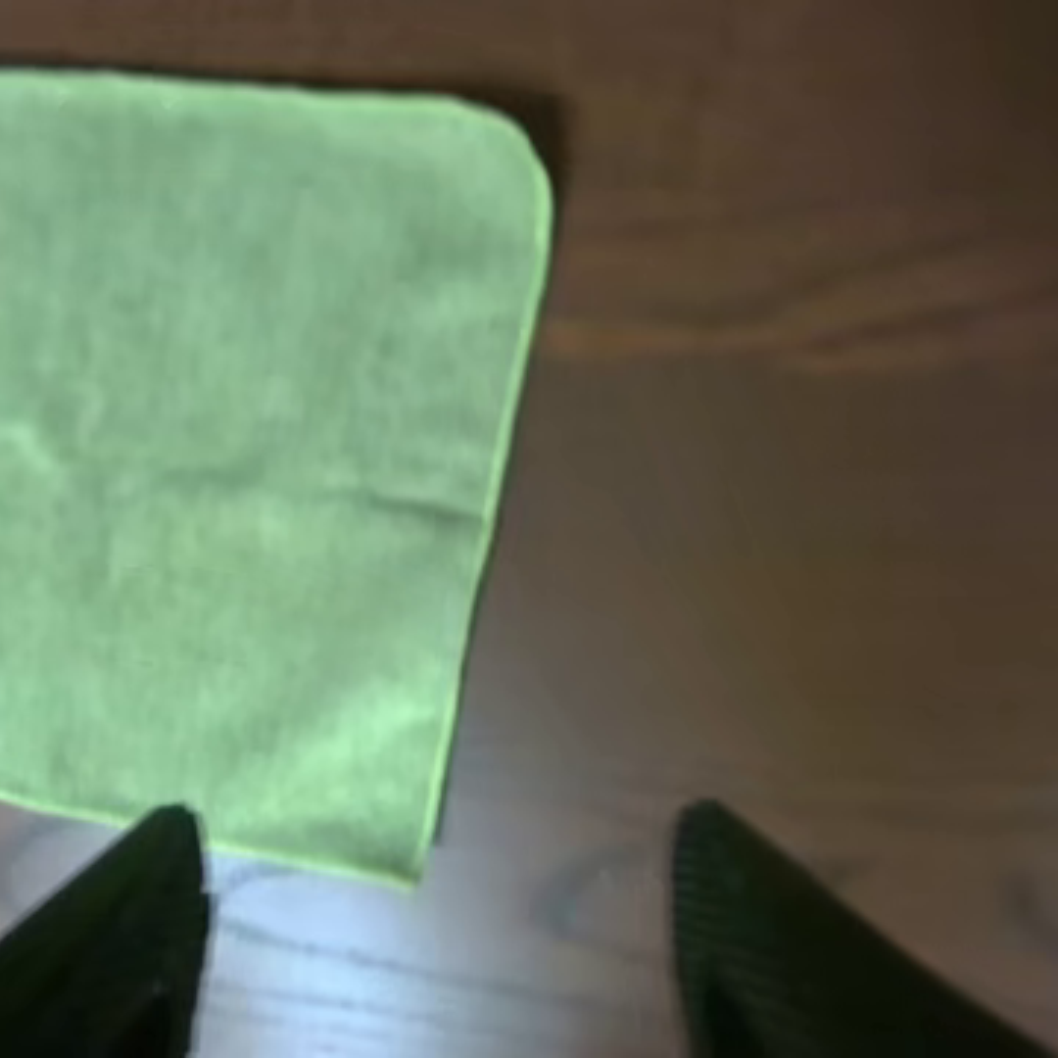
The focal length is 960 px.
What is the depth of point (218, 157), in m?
0.37
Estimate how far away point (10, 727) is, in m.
0.40
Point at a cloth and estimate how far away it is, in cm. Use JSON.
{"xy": [171, 289], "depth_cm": 37.6}
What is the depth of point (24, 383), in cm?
38.7
